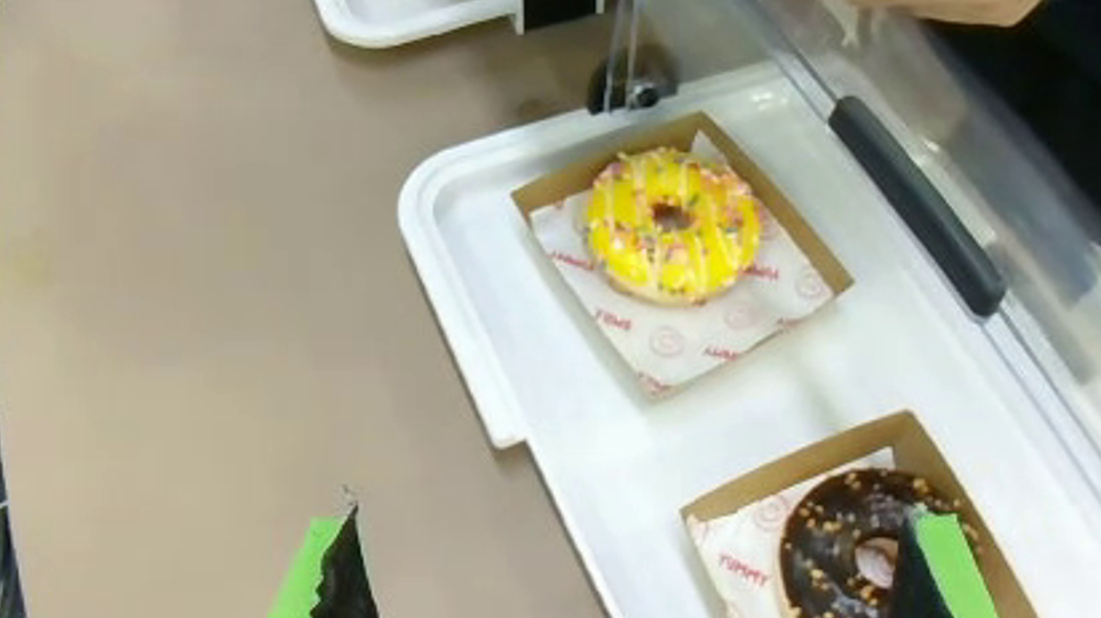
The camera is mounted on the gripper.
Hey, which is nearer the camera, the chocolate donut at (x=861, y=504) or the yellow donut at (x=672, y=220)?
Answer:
the chocolate donut
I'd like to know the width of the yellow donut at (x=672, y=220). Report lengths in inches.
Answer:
3.6 in
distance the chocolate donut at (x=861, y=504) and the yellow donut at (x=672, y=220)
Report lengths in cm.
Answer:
17.9 cm
